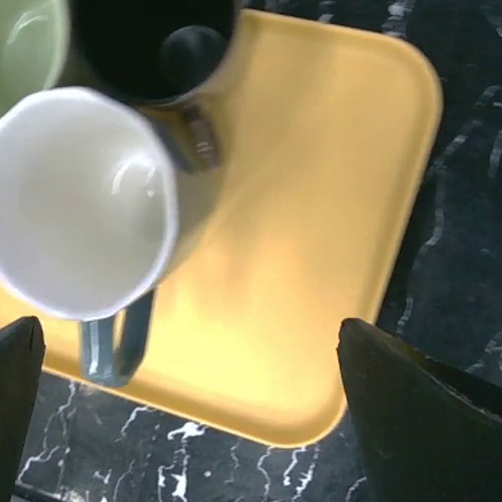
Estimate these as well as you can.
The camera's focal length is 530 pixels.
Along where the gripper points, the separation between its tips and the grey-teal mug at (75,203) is 7.7 centimetres.
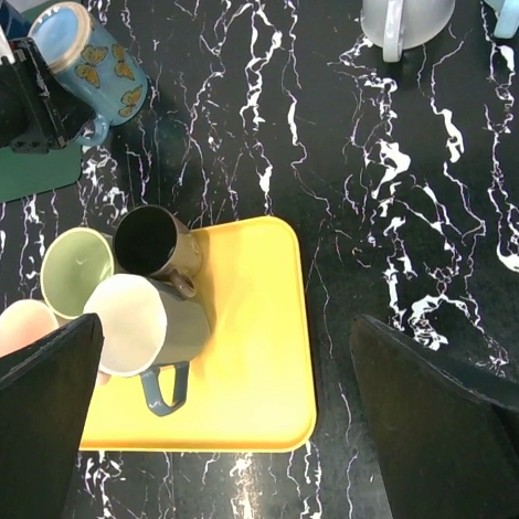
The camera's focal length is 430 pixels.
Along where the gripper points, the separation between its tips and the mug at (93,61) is 36.9 centimetres.
